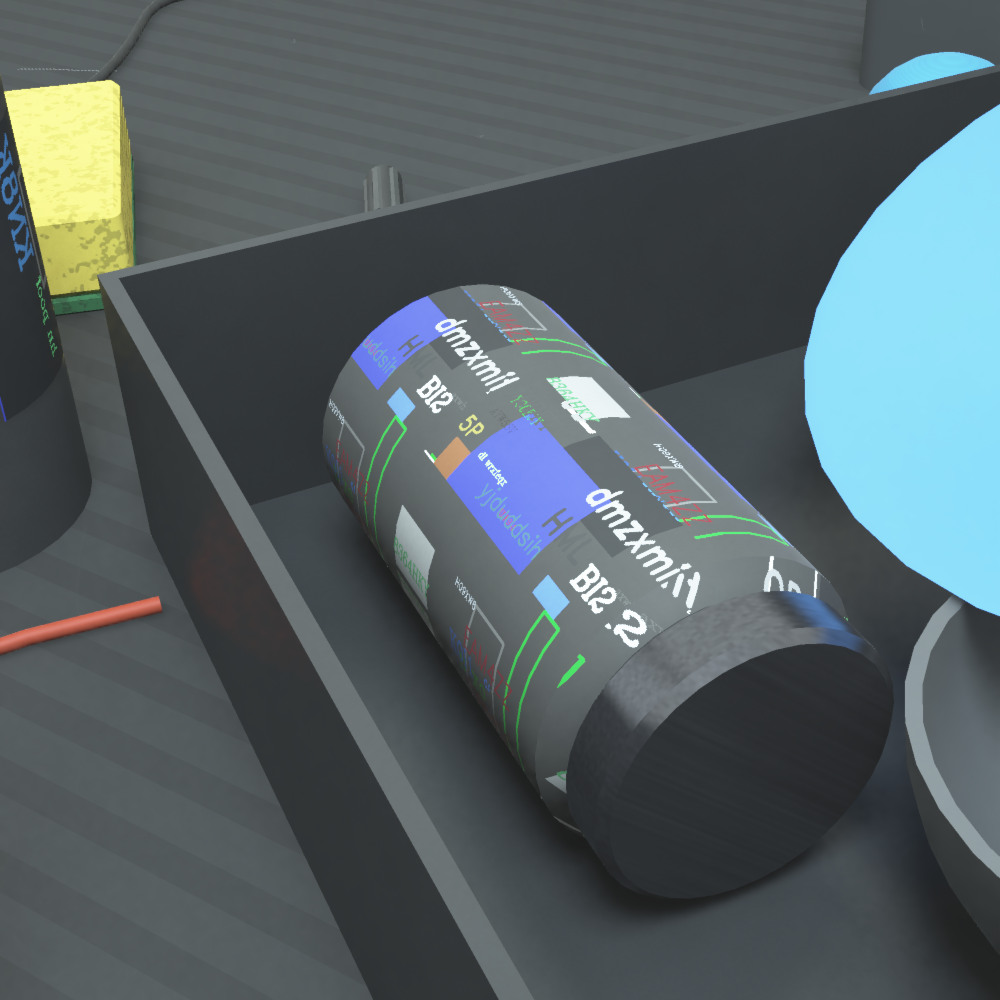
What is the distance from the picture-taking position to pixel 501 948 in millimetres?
213

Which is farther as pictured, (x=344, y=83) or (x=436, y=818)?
(x=344, y=83)

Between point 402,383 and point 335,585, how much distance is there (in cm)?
6.4

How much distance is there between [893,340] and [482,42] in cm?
36.9

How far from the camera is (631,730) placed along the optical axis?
0.889 feet

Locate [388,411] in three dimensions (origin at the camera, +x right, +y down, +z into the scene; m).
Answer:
(-0.024, -0.019, 0.348)

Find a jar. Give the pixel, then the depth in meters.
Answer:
[605,594], 0.285 meters

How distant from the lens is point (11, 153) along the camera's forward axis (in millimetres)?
372

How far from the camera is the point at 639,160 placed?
41.3cm

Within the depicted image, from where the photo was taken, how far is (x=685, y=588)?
0.925 ft

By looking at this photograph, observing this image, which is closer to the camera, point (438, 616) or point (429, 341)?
point (438, 616)

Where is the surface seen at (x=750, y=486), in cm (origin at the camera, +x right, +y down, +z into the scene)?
(6.5, -0.3, 41.7)

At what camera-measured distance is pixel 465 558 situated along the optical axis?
1.030ft

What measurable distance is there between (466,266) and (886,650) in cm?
14.0

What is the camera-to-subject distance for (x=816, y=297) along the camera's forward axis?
46.4 cm

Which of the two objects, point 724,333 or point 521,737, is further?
point 724,333

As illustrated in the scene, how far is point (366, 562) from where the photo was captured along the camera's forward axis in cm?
39.7

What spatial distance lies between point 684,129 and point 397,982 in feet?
1.352
